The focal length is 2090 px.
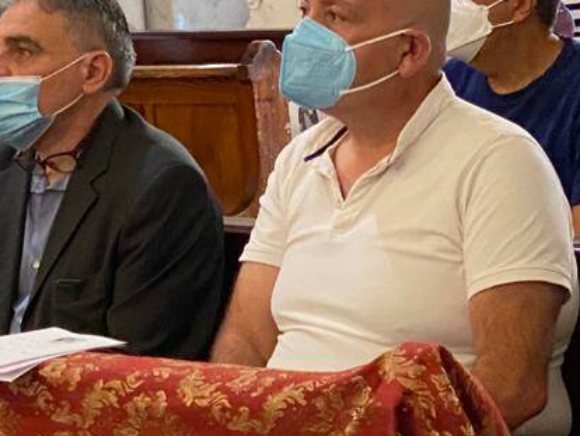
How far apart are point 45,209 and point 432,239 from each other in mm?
845

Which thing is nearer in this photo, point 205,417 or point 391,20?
point 205,417

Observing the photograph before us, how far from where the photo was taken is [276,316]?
3.25m

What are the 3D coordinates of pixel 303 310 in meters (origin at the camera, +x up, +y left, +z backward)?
(-0.14, -0.02, -3.19)

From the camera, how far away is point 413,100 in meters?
3.20

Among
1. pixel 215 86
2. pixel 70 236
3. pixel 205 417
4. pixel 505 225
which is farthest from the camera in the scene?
pixel 215 86

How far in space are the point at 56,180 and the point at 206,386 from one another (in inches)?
53.5

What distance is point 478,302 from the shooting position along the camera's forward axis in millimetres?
2945

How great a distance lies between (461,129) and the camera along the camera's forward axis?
309cm

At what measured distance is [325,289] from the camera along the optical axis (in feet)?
10.3

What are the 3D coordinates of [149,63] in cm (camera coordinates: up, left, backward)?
(51, 46, -683)

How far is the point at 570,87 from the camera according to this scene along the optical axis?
12.6ft

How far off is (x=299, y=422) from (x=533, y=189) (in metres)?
0.86

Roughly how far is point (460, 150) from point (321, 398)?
92cm

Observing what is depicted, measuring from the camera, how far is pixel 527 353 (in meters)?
2.90

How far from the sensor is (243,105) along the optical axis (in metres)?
5.59

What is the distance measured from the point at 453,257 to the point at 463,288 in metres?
0.05

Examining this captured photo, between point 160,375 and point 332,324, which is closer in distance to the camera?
point 160,375

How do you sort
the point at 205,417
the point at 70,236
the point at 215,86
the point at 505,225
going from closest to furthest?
the point at 205,417
the point at 505,225
the point at 70,236
the point at 215,86

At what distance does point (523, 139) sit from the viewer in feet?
9.95

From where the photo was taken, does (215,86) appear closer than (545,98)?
No

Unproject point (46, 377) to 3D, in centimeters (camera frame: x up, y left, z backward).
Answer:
(-18, 28, -241)

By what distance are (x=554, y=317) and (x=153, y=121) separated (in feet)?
9.76
